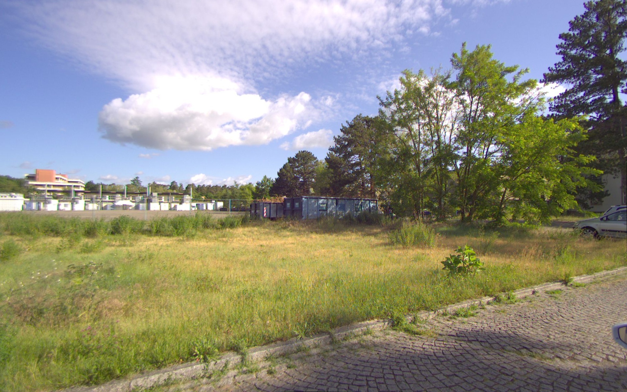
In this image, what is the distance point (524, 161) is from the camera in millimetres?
15284

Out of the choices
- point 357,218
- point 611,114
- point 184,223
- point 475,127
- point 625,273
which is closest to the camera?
point 625,273

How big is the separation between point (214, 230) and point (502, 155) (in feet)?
48.4

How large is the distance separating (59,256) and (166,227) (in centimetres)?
668

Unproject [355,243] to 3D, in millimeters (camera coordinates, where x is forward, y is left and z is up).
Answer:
(11860, -1474, -1600)

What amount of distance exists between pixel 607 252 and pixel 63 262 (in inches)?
554

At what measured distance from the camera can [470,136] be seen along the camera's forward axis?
16.7 meters

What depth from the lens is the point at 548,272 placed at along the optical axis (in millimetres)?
7036

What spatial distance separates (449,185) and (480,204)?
11.1ft

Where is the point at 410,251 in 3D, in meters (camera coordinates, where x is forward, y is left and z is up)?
(10.08, -2.97, -1.59)

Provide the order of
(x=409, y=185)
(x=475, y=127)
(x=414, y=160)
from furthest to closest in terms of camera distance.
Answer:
(x=414, y=160)
(x=409, y=185)
(x=475, y=127)

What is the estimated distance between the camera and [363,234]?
13.8 metres

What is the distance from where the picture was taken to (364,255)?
898 centimetres

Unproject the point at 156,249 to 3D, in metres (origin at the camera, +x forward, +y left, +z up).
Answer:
(9.04, 4.49, -1.39)

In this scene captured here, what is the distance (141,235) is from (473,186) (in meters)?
16.2

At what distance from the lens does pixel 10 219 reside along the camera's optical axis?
14.1 metres

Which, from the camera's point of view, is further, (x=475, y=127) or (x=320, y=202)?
(x=320, y=202)

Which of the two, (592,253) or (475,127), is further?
(475,127)

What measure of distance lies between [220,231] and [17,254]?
7.35 metres

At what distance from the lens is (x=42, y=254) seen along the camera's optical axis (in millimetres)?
7712

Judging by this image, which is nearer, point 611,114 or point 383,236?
point 383,236

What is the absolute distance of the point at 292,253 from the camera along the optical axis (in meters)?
9.48

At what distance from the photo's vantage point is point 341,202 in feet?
72.3
